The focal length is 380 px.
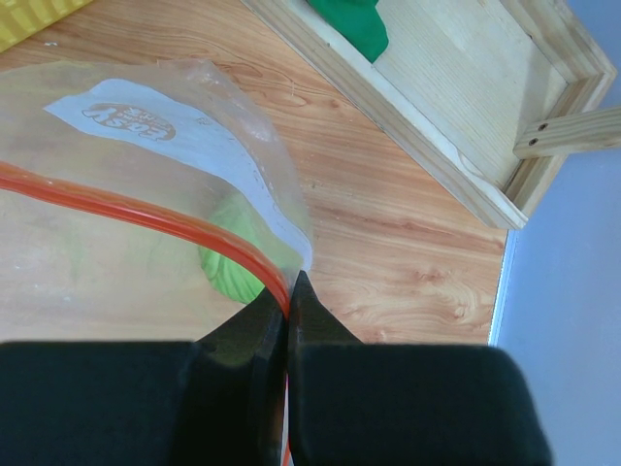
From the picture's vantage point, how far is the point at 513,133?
0.466 m

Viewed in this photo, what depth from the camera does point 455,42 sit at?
43.0 centimetres

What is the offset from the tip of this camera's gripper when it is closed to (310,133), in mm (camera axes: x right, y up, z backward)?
(9, 119, -240)

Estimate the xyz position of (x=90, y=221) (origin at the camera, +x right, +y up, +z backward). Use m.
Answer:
(-0.192, 0.008, -0.332)

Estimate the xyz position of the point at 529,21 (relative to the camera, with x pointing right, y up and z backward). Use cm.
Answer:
(26.5, 24.9, -44.6)

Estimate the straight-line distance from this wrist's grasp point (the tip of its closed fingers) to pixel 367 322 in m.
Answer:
0.298

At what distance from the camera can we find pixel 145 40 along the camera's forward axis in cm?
33.4

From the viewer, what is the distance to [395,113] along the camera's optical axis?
1.206 ft

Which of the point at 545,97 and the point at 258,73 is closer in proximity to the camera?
the point at 258,73

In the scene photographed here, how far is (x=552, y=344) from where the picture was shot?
1.481 ft

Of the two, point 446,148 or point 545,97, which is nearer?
point 446,148

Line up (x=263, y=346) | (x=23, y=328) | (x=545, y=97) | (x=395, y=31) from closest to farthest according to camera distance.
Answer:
(x=263, y=346) → (x=23, y=328) → (x=395, y=31) → (x=545, y=97)

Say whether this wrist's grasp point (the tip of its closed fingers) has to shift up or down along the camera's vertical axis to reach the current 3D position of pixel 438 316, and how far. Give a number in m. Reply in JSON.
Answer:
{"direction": "down", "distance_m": 0.084}

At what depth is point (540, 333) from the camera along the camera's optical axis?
46.6cm

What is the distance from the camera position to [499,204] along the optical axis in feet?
1.335

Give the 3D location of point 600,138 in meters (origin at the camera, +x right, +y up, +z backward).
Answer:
(0.292, 0.092, -0.373)

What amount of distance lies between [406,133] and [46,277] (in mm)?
363

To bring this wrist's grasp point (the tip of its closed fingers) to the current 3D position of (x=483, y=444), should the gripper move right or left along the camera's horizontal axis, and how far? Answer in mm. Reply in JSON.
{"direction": "right", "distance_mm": 20}

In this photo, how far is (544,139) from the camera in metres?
0.434

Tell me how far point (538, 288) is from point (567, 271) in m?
0.041

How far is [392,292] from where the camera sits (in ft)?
1.422

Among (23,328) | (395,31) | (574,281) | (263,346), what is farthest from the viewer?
(574,281)

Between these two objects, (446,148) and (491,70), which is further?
(491,70)

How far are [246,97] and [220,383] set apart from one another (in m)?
0.358

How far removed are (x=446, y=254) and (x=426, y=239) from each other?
0.035 m

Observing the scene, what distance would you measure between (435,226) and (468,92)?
162 millimetres

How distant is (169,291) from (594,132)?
452mm
